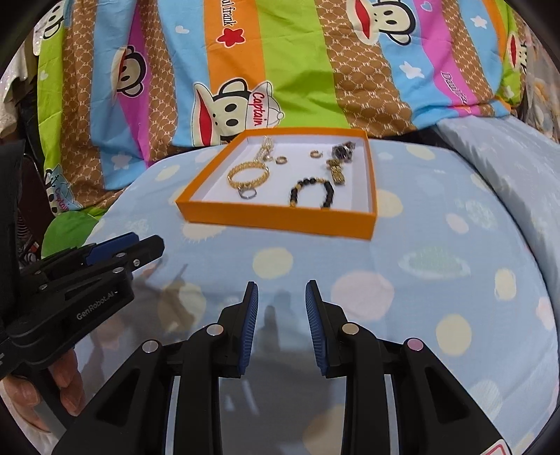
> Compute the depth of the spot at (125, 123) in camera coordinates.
I'd estimate 45 cm.
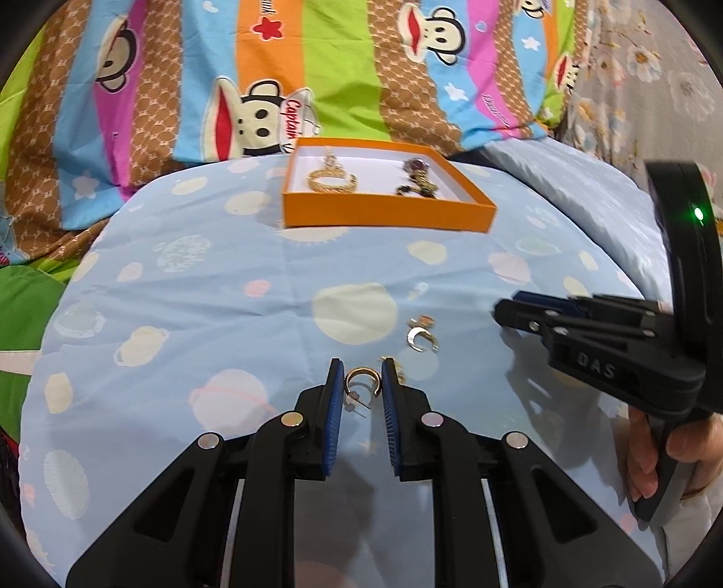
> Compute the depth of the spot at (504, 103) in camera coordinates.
I'd estimate 56 cm.
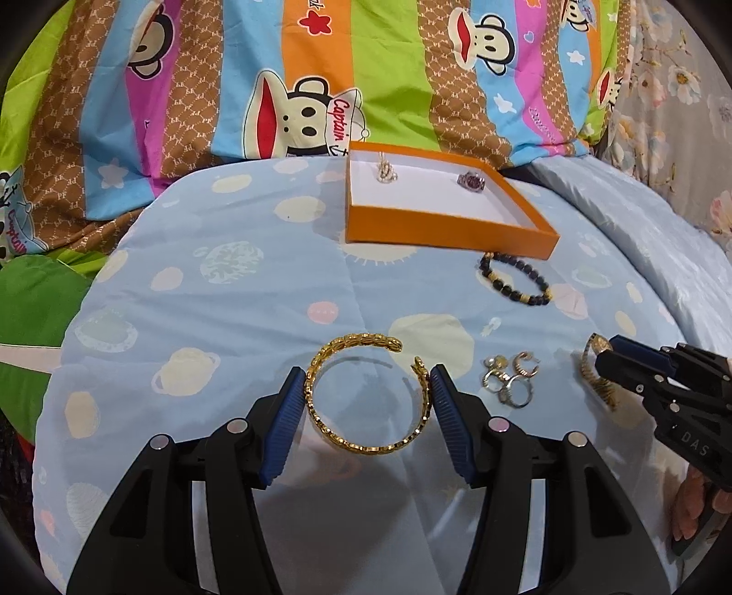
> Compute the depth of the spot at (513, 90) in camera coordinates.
I'd estimate 48 cm.
